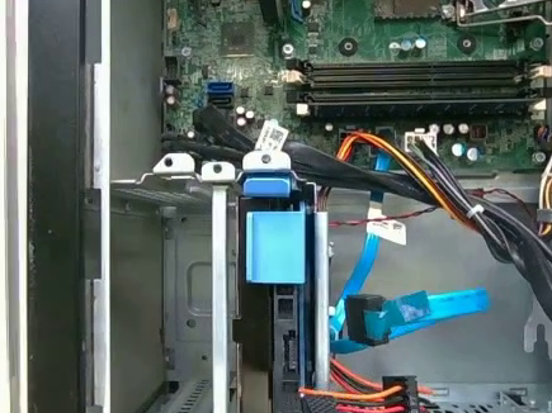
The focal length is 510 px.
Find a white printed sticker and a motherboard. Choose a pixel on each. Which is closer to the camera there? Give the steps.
White printed sticker: at (270, 139), depth ≈ 25.4 cm
Motherboard: at (314, 23), depth ≈ 32.2 cm
Depths: 25.4 < 32.2
Answer: white printed sticker
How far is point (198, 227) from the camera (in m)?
0.34
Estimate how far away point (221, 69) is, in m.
0.33
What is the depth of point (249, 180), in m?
0.18
